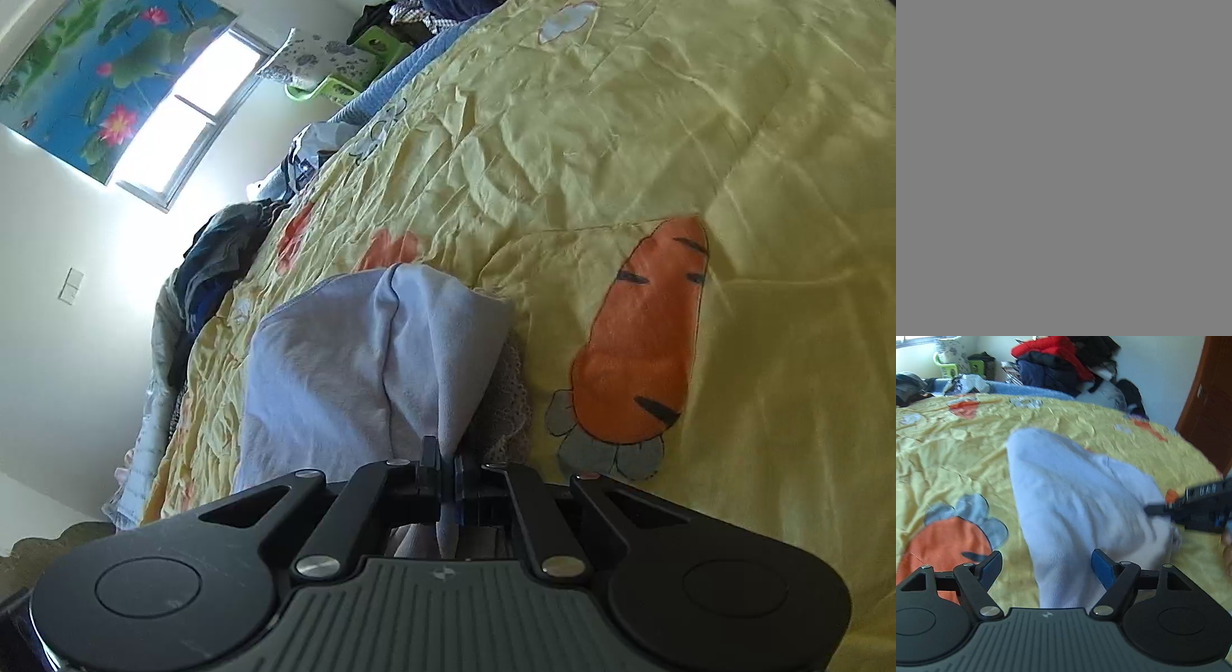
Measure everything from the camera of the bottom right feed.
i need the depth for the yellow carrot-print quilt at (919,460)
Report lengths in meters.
0.223 m
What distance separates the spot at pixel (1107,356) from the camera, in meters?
1.356 m
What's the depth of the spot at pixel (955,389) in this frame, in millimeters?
547 mm
